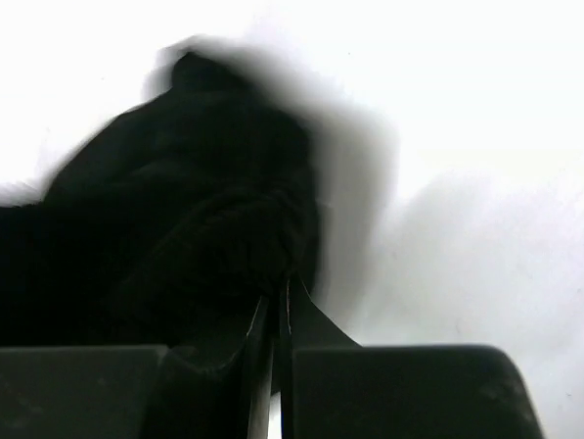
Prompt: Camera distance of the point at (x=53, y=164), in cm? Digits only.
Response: 25.1

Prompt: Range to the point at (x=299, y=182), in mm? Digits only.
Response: 152

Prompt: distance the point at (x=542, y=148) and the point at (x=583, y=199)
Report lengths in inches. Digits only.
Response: 0.8

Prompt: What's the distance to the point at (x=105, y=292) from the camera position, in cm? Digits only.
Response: 14.7

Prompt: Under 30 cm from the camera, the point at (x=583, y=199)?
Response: Yes

